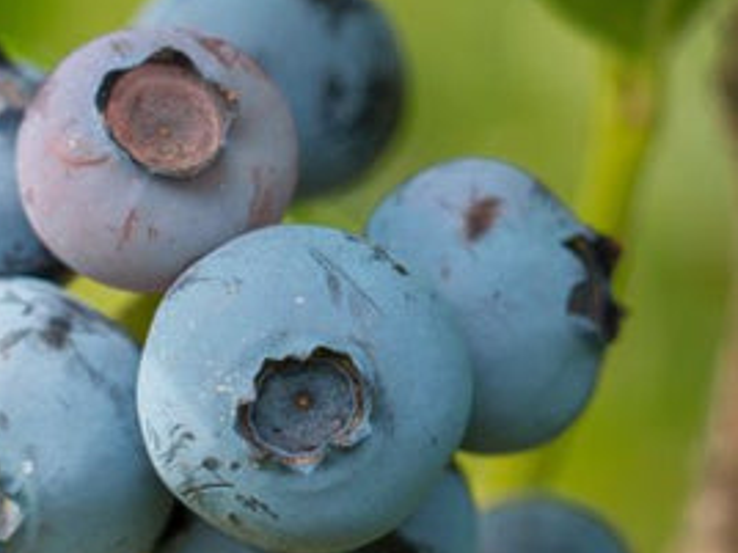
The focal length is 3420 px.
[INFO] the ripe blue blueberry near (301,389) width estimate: 15 millimetres.
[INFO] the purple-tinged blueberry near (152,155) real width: 14 millimetres.
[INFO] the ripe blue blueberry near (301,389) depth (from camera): 160 millimetres.
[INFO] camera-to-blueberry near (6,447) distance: 164 millimetres.
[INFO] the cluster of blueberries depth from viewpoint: 165 millimetres.
